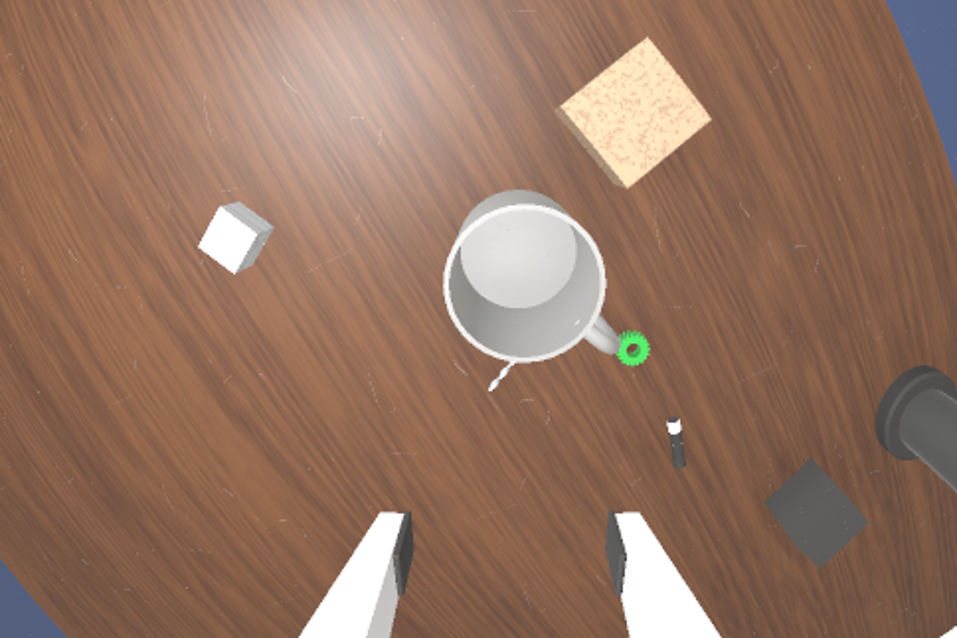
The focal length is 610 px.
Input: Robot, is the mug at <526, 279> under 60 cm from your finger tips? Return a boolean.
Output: true
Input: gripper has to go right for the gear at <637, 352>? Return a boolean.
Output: true
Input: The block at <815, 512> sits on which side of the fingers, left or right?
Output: right
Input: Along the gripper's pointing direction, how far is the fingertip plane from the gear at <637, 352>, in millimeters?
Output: 277
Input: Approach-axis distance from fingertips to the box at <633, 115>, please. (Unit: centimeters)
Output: 23.1
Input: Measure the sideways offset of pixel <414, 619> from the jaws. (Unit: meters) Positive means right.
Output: -0.092
